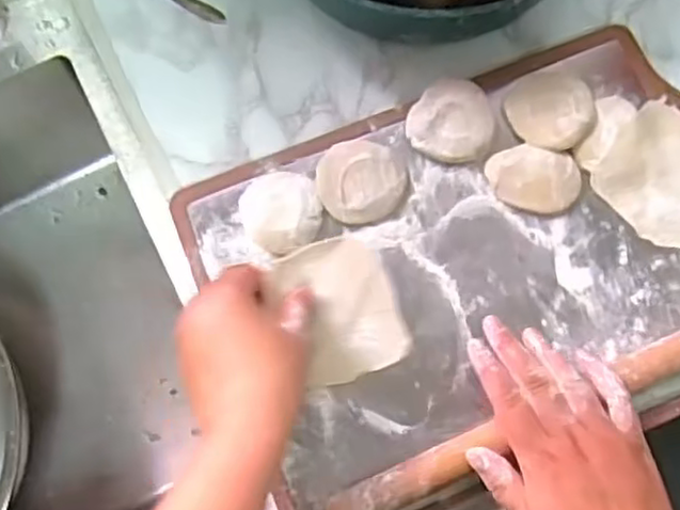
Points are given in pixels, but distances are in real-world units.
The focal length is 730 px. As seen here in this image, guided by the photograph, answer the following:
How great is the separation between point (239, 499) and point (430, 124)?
0.302 metres

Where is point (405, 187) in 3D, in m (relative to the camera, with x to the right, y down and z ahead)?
(0.048, -0.050, 0.537)

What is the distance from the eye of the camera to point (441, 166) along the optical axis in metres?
0.548

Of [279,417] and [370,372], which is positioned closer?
[279,417]

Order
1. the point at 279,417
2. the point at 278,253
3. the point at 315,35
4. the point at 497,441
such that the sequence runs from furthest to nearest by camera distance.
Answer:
the point at 315,35, the point at 278,253, the point at 497,441, the point at 279,417

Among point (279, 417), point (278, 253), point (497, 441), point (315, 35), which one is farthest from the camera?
point (315, 35)

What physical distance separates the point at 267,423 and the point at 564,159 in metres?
0.292

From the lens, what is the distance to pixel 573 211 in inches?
21.10

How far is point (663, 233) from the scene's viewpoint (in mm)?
530

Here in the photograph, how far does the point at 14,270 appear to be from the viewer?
761 mm

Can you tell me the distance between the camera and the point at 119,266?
777mm

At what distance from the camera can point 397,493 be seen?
1.570ft

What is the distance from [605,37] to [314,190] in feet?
0.862

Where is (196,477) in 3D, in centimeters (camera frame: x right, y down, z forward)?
(-7.1, 11.1, 37.2)

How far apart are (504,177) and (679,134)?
0.458 feet

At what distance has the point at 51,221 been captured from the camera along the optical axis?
0.757 m

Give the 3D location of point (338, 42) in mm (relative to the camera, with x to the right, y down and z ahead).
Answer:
(-1, -171, 584)

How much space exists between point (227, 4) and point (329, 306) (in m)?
0.264

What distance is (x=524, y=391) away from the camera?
0.476 meters

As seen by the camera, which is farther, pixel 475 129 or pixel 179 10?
pixel 179 10

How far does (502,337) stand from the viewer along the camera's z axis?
0.501m

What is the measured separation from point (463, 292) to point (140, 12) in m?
0.340
